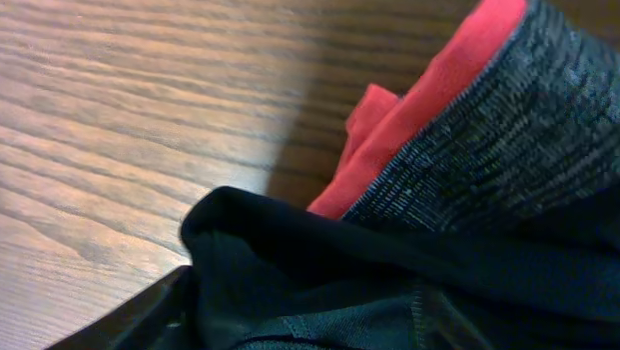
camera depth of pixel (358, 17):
118 mm
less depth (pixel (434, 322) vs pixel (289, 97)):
pixel (434, 322)
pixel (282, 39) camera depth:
125 mm
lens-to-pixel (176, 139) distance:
141 mm
